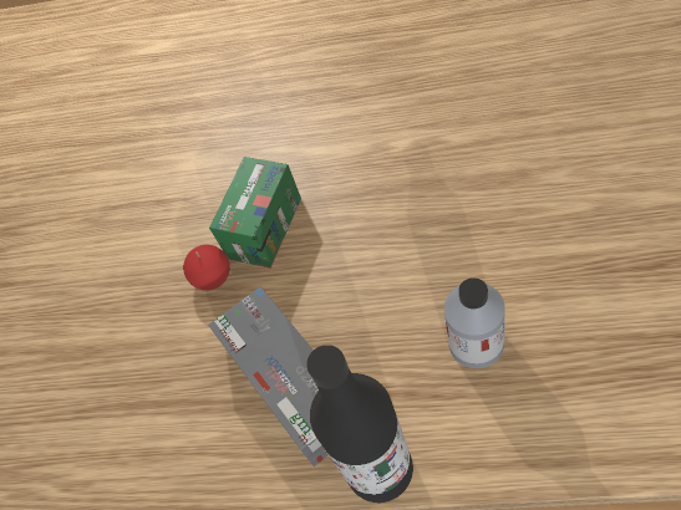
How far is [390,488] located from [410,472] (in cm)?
3.9

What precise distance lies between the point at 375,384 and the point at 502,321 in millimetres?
201

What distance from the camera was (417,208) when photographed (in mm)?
993

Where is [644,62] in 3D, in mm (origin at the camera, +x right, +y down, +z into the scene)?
(426, -269, 1051)

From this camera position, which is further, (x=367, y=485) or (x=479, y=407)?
(x=479, y=407)

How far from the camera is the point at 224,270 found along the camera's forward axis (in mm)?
957

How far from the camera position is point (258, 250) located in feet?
3.116

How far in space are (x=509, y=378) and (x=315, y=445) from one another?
235 millimetres

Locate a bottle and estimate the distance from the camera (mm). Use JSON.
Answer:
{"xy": [474, 324], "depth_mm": 780}

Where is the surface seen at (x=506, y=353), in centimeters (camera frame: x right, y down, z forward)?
(19.3, 11.6, 86.5)

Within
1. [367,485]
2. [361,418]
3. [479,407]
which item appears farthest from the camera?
[479,407]

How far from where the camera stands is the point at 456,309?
0.788 meters

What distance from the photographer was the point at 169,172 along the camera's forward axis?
110.7 centimetres

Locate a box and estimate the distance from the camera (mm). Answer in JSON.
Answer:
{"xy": [257, 212], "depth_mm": 939}

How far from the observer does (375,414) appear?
0.637m

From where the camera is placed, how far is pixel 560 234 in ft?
3.063

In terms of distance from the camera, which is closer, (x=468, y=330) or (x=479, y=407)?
(x=468, y=330)

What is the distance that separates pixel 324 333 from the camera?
922 millimetres

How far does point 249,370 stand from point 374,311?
0.586ft
